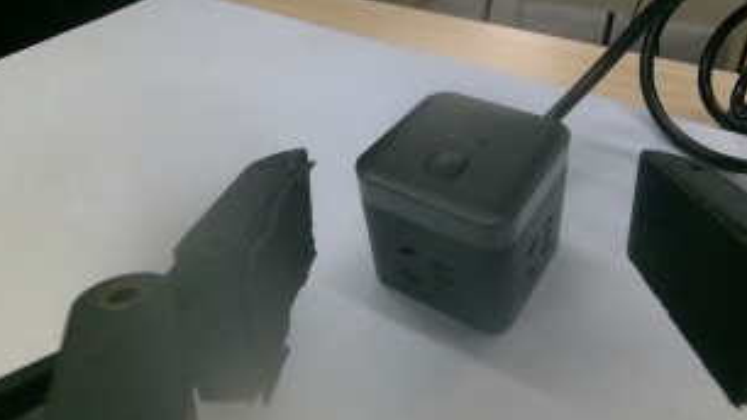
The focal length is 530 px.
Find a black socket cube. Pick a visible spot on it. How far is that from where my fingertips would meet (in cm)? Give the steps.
Where the fingertips would meet: pixel (465, 184), depth ≈ 11.2 cm
Black socket cube: pixel (462, 211), depth ≈ 16.0 cm
Ahead = object depth - fingertip depth = 16.0 - 11.2 = 4.8 cm
Right of the fingertips ≈ 0.3 cm
Down from the fingertips ≈ 1.1 cm
Total distance = sqrt(ahead^2 + right^2 + down^2) = sqrt(4.8^2 + 0.3^2 + 1.1^2) = 4.9 cm
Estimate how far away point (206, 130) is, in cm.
30.7
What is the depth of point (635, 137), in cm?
27.1
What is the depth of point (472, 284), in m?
0.174
